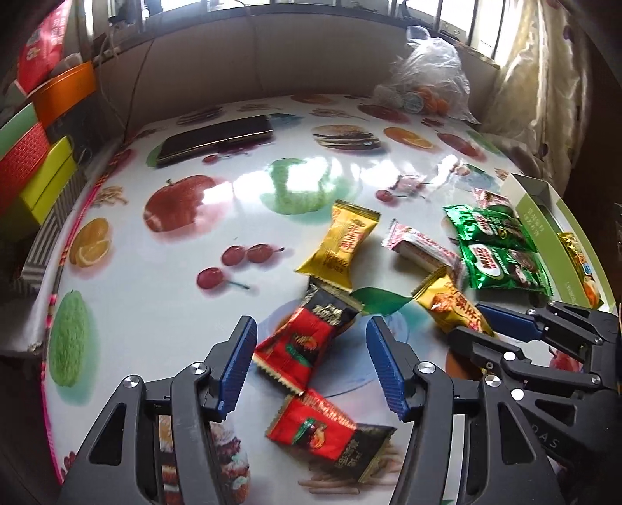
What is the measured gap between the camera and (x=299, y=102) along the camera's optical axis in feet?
1.231

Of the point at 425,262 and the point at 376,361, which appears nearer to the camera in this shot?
the point at 376,361

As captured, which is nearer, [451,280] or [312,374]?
[312,374]

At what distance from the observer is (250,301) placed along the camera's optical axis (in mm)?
155

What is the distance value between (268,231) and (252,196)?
0.048m

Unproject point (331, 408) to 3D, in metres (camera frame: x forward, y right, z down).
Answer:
(0.108, 0.011, 0.077)

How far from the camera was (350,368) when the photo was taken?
131 mm

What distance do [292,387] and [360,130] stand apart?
1.095 feet

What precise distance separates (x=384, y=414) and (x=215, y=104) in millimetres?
542

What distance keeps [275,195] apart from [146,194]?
5.98 inches

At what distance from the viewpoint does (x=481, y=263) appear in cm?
16.7

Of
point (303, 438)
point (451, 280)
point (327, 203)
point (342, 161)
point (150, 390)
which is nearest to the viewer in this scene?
point (150, 390)

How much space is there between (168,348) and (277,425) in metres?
0.085

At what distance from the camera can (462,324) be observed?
0.419ft

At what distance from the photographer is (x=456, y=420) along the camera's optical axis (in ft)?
0.354

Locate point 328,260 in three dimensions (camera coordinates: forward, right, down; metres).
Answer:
(0.154, 0.012, 0.000)

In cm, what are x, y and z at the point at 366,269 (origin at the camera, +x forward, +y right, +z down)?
(17.2, 4.2, 0.6)

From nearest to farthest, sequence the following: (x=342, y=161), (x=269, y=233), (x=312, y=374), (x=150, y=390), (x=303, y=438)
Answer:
(x=150, y=390), (x=303, y=438), (x=312, y=374), (x=269, y=233), (x=342, y=161)

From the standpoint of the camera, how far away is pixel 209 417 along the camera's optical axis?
61mm

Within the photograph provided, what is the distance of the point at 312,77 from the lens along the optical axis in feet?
1.333

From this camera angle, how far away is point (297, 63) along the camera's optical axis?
37.5 cm

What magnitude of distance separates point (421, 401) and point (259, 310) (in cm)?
11.3

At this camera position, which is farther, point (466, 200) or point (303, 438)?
point (466, 200)
